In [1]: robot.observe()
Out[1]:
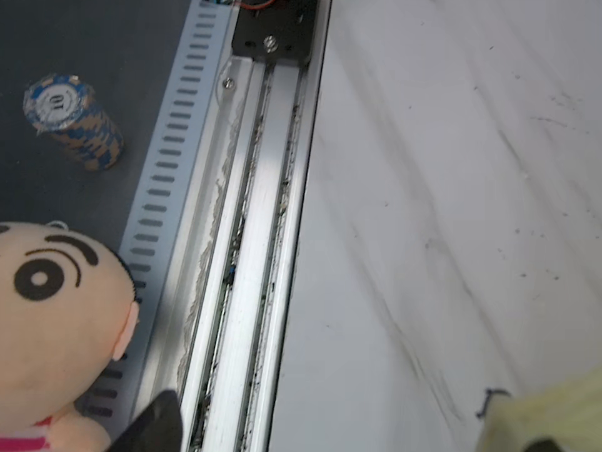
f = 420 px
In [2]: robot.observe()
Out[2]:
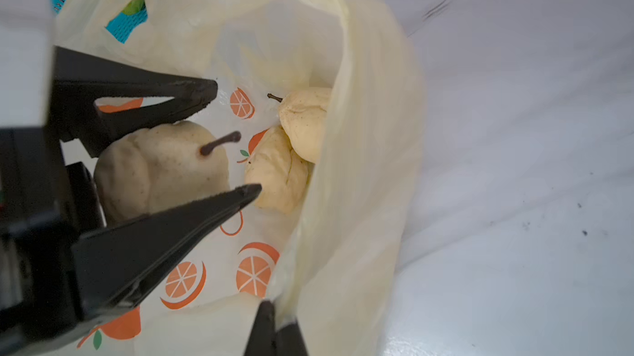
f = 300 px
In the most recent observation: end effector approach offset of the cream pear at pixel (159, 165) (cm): 6.4
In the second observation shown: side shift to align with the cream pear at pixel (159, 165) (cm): 5.6 to the left
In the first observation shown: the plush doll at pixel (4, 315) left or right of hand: left
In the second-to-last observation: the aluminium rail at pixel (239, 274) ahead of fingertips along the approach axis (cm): 18.3
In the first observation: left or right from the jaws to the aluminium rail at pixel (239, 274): left
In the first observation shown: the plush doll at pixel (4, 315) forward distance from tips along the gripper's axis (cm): 9.2
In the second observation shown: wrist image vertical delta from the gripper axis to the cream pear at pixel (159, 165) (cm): 1.6 up
